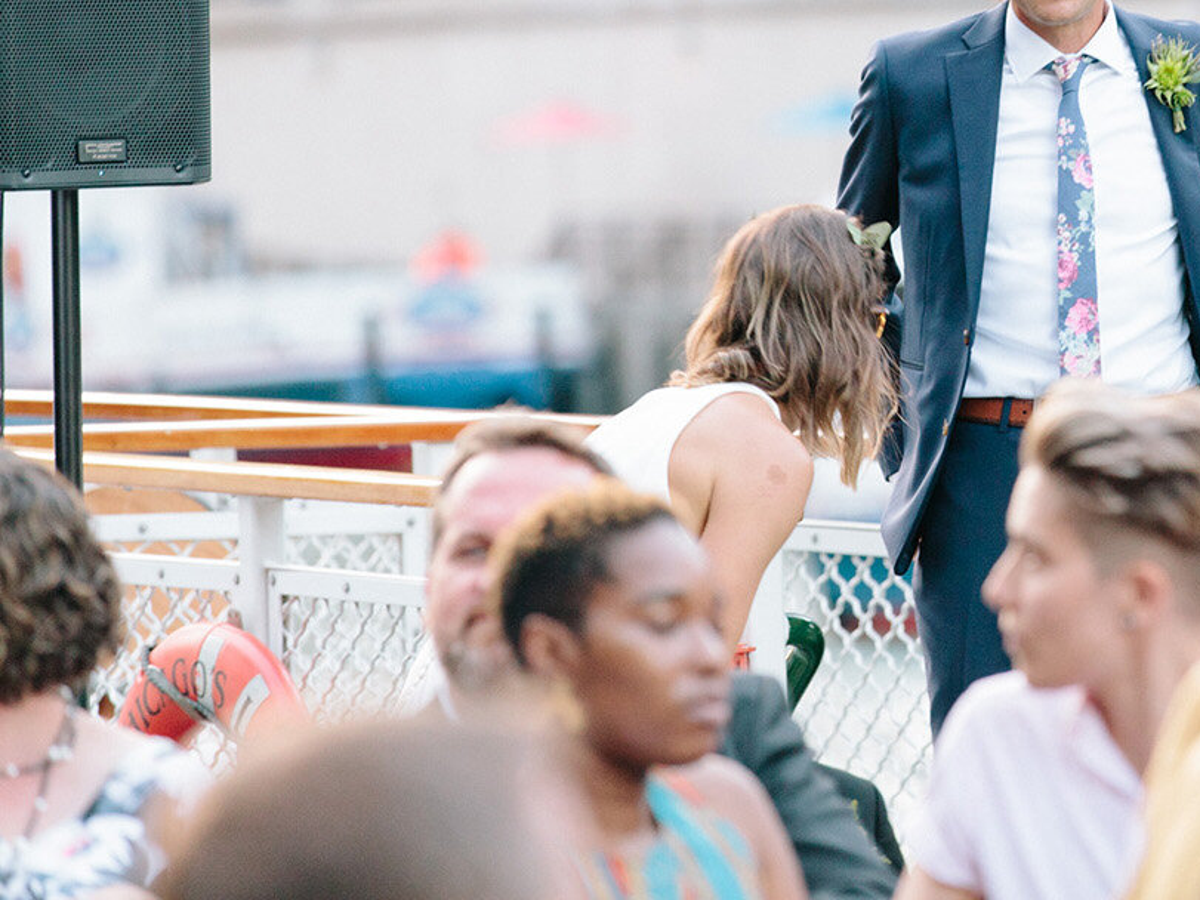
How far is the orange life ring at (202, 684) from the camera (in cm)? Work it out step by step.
Edge pixels: (117, 717), (308, 714)
True size: about 31.6 cm
Size in pixels = sqrt((308 - 117)^2 + (717 - 714)^2) = 191 px
Focal length: about 5480 px
Distance from the camera = focal length * true size / size in pixels = 5480 * 31.6 / 191 = 906.6 cm
